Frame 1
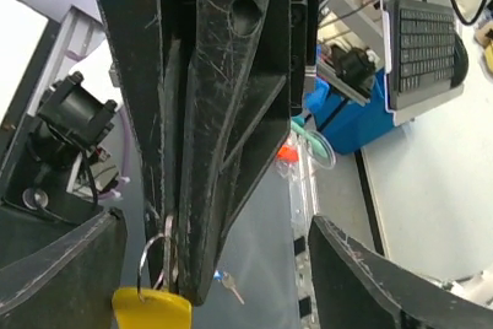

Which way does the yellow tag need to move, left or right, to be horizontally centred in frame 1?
right
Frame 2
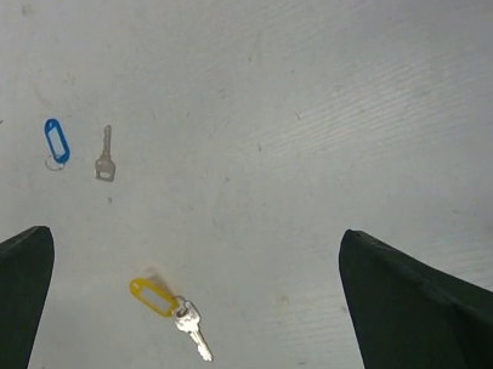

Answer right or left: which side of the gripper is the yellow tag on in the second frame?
left
